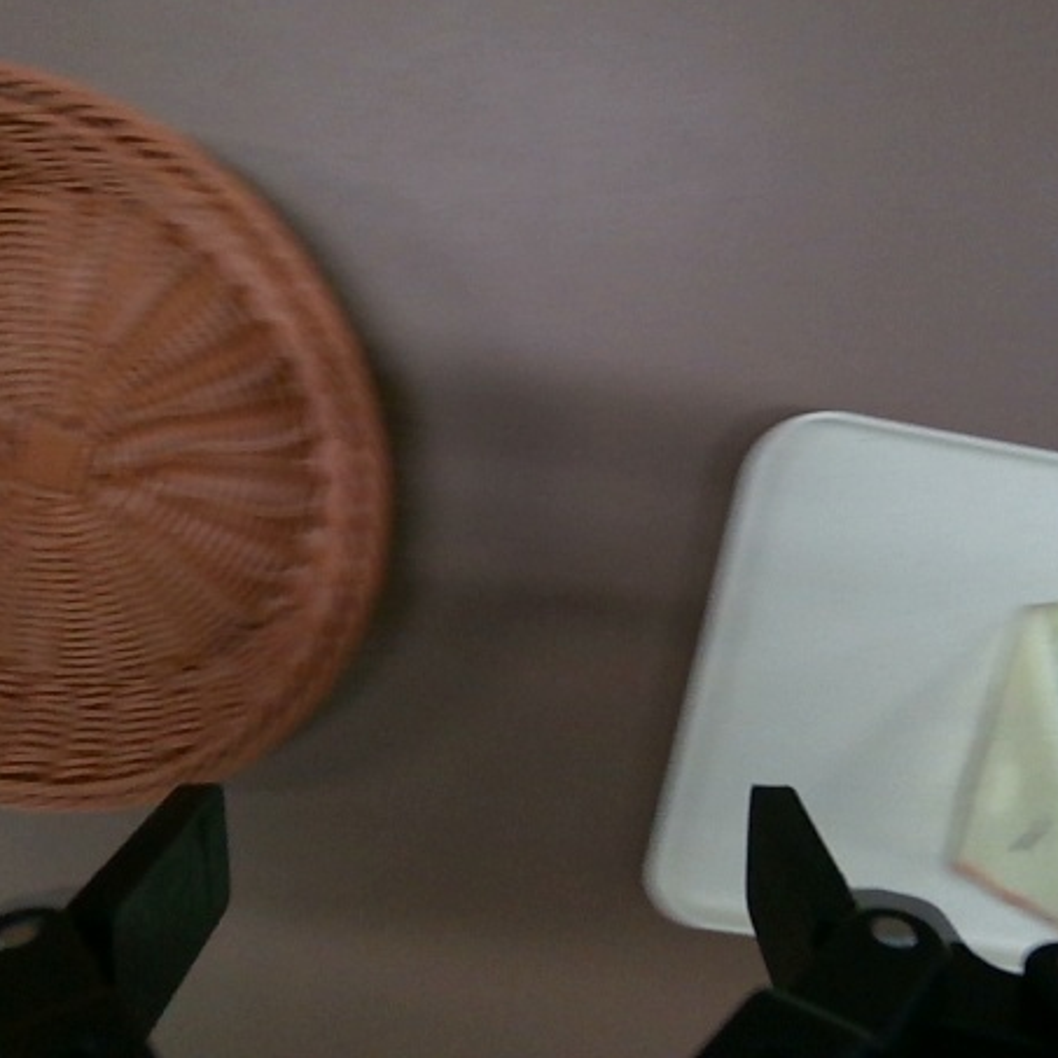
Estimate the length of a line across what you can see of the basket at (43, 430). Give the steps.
True size: about 27.9 cm
Opposite edges: (100, 99), (100, 806)
Size in pixels = 806 - 99 = 707 px
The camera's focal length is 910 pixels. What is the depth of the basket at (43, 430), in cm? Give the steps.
Distance = focal length * true size / size in pixels = 910 * 27.9 / 707 = 35.9 cm
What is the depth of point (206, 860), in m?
0.14
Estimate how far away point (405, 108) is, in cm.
36.0
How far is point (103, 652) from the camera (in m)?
0.41
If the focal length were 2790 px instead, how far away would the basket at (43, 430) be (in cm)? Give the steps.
Distance = focal length * true size / size in pixels = 2790 * 27.9 / 707 = 110.1 cm
